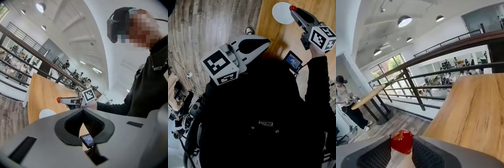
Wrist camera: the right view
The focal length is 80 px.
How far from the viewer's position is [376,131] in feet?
4.32

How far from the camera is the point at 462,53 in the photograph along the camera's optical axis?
14.033 ft

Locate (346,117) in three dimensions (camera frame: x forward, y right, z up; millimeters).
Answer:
(1517, -1886, -823)

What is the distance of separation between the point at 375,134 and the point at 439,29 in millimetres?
5427

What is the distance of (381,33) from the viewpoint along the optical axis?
351.7 cm

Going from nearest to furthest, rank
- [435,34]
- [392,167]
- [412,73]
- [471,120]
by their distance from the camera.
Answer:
[471,120] → [392,167] → [435,34] → [412,73]

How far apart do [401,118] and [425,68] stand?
17.962ft

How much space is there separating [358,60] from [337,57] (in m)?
2.13

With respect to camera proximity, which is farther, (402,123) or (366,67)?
(366,67)

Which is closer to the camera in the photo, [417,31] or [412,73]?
[417,31]

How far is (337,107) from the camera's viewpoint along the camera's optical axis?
1384 mm

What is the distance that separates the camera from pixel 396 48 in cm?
477.0

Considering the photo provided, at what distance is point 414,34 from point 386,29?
2.01 m

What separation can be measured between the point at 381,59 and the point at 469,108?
5086 mm

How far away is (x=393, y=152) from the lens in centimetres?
81.3

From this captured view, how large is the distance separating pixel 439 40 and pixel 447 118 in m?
5.20

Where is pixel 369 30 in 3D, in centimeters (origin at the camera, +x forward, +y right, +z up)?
(266.5, -186.7, 223.0)

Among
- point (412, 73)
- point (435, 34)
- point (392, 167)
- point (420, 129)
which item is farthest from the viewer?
point (412, 73)

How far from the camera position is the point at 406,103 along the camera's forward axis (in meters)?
1.68

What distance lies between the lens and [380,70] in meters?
4.80

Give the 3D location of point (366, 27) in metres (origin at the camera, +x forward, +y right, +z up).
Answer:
(2.355, -1.805, 2.143)

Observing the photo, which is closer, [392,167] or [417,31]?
[392,167]

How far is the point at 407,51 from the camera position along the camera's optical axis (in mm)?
5941
